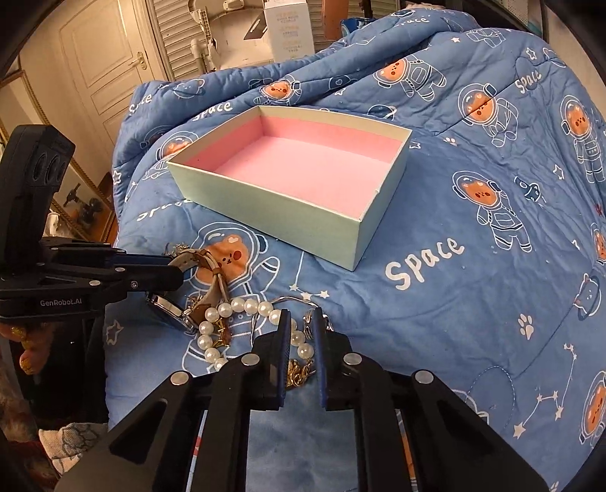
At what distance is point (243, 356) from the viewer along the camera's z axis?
7.8cm

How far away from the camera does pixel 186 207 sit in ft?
0.714

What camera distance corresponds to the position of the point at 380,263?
0.525 ft

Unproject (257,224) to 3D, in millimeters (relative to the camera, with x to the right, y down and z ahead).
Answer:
(-35, -24, 179)

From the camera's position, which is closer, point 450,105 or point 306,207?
point 306,207

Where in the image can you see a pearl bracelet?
(227, 314)

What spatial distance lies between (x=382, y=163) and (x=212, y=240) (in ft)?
0.625

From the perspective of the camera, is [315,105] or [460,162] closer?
[460,162]

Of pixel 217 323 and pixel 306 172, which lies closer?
pixel 217 323

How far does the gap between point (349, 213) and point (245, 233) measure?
0.288 feet

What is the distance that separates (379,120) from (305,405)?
36.5cm

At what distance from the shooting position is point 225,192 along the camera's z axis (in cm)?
17.0

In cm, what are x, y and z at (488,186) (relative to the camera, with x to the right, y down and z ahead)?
(21.6, -8.1, 19.9)

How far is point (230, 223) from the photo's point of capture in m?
0.194

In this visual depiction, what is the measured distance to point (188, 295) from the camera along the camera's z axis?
15.8cm

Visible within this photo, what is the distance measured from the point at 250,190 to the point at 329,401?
0.132m

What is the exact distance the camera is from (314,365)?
0.123 metres

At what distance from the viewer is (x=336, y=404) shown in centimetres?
6.4
